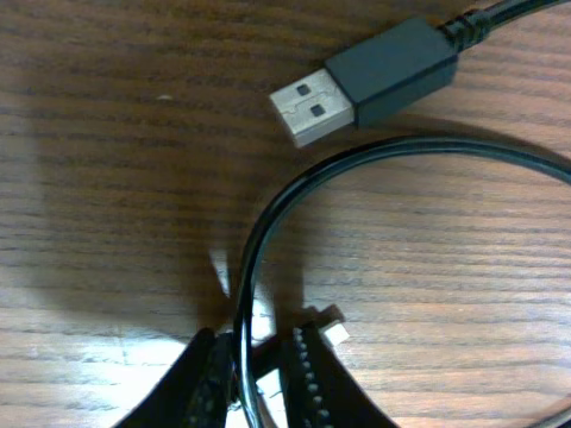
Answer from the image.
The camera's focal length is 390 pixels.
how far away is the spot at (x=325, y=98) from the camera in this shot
about 8.0 cm
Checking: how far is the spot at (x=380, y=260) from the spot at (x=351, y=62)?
about 4.9 cm
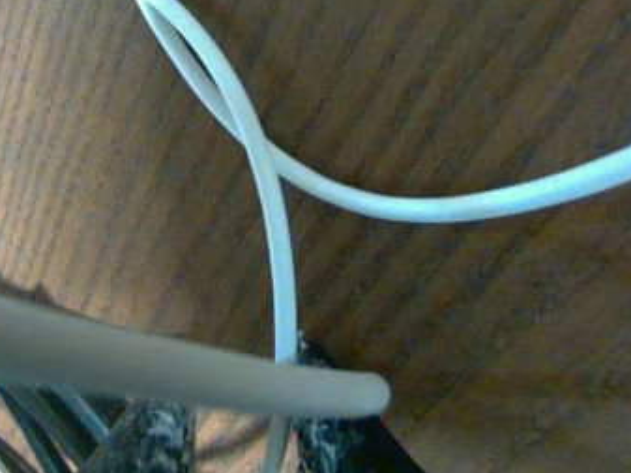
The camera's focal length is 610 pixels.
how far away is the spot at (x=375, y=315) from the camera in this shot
about 9.0 cm
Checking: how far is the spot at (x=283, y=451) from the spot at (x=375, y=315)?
about 2.9 cm
